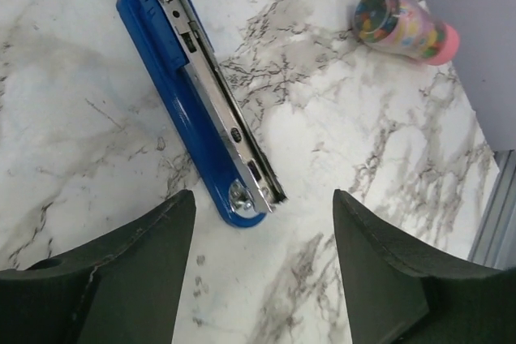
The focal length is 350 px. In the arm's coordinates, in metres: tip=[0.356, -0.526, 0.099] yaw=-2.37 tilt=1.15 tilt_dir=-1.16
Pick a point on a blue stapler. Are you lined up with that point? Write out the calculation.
Blue stapler: pixel (161, 19)
Going straight down, the gripper lands at: (188, 200)
Gap right in the picture ~ -0.032 m
Gap up in the picture ~ 0.091 m
Picture right, in the arm's axes = (cos(yaw), sin(yaw)) = (cos(-2.37), sin(-2.37)) = (-0.717, -0.697)
Picture up, in the arm's axes = (-sin(yaw), cos(yaw)) = (0.697, -0.717)
Move = gap right * picture right + gap up * picture up = -0.032 * (-0.717, -0.697) + 0.091 * (0.697, -0.717) = (0.086, -0.043) m
Goal = tip + move = (0.356, -0.526) + (0.086, -0.043) = (0.442, -0.569) m
Distance to move = sqrt(0.086**2 + (-0.043)**2) = 0.096 m
Lined up (within 0.02 m)? 0.096 >= 0.02, so no
